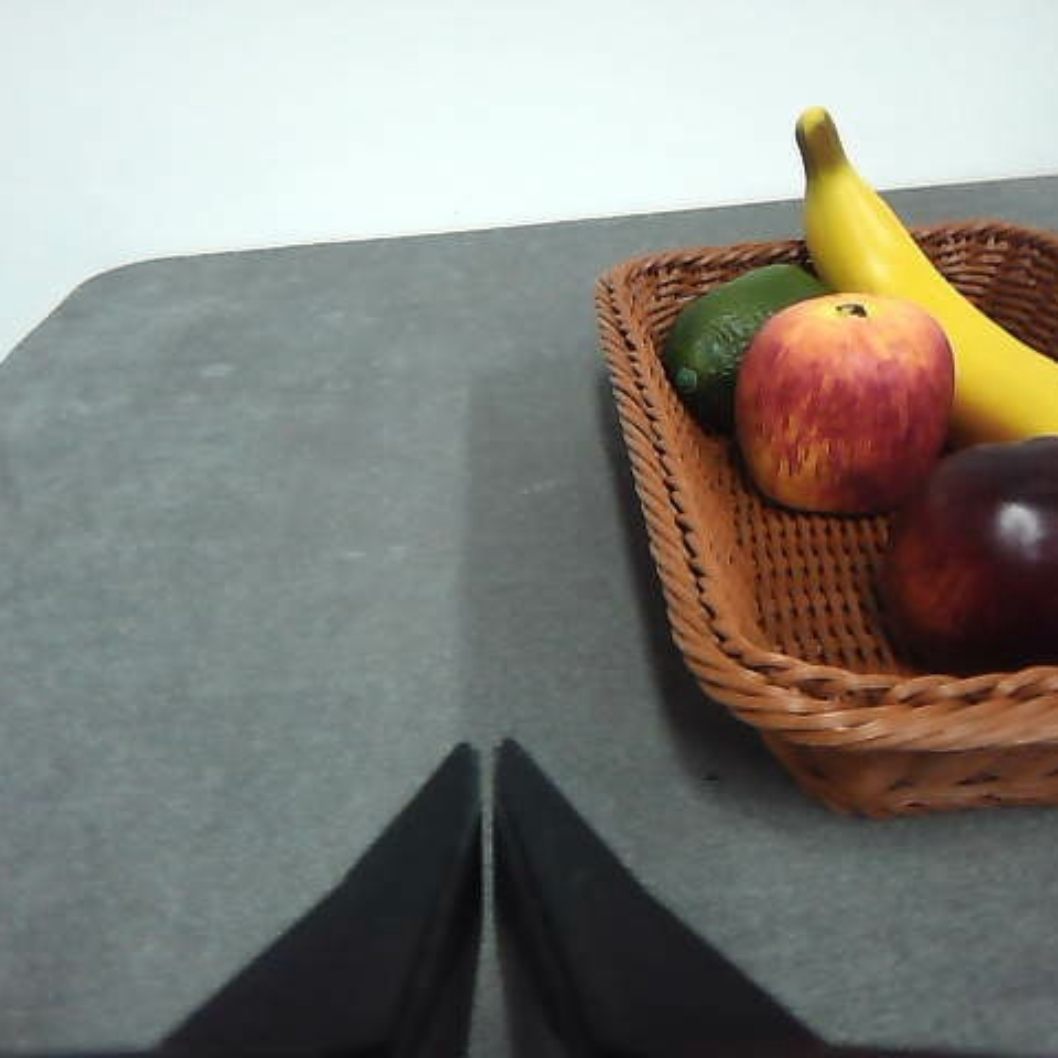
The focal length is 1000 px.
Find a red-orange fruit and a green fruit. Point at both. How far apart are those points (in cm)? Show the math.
Red-orange fruit: pixel (840, 402), depth ≈ 31.1 cm
Green fruit: pixel (732, 331), depth ≈ 37.2 cm
Gap across the image ≈ 3.9 cm
Depth gap = 37.2 − 31.1 = 6.1 cm
Straight-line distance = √(gap across the image² + depth gap²) = √(3.9² + 6.1²) = 7.2 cm
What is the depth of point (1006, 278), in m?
0.42
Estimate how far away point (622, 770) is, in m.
0.27
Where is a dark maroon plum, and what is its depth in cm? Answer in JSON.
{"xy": [1019, 552], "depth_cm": 24.0}
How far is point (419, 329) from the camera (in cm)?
55.5
